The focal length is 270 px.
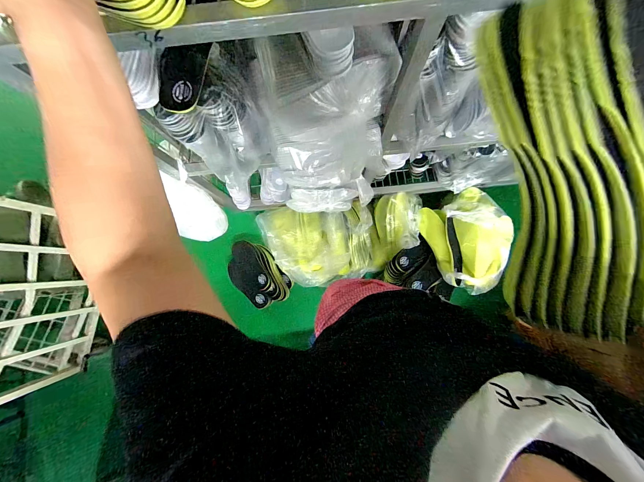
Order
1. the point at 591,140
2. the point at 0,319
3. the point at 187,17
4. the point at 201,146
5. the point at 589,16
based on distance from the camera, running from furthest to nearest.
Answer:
the point at 0,319, the point at 201,146, the point at 187,17, the point at 591,140, the point at 589,16

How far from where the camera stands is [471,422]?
6.24 inches

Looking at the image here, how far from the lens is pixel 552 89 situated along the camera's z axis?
0.155 meters

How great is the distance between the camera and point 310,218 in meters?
1.123

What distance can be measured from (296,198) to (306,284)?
364mm

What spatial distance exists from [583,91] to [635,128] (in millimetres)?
32

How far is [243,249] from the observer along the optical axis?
1.246 meters

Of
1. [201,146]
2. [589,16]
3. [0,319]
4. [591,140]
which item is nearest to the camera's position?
[589,16]

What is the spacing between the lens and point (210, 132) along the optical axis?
53.6cm

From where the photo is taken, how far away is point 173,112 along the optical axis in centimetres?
49.0

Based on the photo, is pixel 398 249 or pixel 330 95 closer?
pixel 330 95

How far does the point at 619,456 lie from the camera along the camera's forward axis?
0.149 metres

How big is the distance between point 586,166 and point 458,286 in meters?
0.968

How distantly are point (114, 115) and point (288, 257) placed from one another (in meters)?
0.909

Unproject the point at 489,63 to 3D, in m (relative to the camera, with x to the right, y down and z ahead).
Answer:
(0.114, -0.121, 0.185)

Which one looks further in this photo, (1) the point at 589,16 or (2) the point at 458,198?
(2) the point at 458,198

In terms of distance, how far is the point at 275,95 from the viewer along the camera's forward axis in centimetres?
46.5

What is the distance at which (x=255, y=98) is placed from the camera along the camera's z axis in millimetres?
617

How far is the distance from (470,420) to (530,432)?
0.096 feet

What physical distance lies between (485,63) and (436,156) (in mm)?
855

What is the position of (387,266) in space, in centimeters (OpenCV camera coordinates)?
(26.3, 10.3, 108.5)

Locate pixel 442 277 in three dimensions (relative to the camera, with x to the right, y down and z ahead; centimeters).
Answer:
(47.9, 14.6, 107.9)
